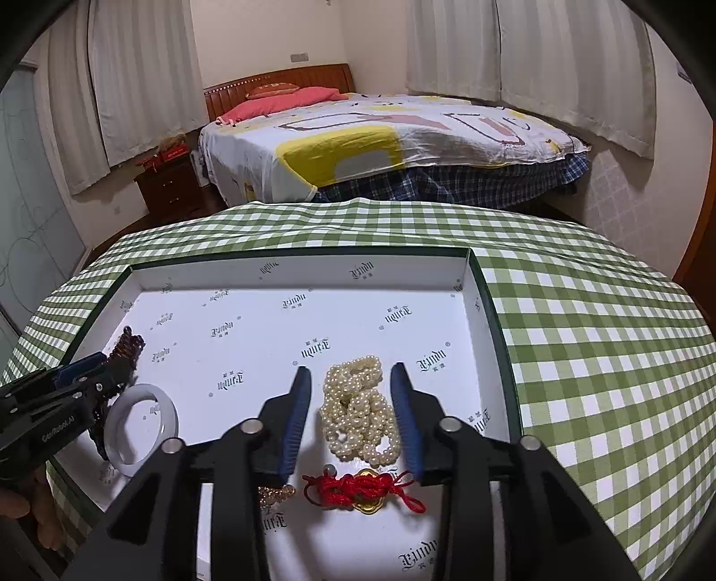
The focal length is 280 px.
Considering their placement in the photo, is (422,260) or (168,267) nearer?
(422,260)

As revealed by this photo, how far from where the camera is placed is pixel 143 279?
238 millimetres

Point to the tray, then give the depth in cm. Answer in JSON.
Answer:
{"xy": [269, 330], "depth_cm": 18.7}

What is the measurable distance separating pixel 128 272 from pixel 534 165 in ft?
3.378

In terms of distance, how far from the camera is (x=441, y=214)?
327 millimetres

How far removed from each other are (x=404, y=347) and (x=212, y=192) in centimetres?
232.3

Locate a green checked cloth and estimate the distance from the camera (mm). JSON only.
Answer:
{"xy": [582, 357], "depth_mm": 139}

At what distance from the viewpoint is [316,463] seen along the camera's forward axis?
0.121 meters

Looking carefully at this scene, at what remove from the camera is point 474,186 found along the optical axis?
1.875 feet

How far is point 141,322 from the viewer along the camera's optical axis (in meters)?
0.210

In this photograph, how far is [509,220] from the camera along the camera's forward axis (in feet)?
1.019

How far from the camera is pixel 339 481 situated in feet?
0.343

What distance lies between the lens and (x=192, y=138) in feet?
5.422

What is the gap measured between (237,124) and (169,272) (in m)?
1.639

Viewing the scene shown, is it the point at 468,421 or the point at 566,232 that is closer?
the point at 468,421

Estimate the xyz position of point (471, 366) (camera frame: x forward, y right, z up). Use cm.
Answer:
(15.0, 7.3, -3.6)

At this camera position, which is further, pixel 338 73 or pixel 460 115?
pixel 338 73

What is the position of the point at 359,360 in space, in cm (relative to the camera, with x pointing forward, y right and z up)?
(15.1, 0.6, -3.0)

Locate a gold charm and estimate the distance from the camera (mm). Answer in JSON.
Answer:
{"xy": [358, 490], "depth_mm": 97}

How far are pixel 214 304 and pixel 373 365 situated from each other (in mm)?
147
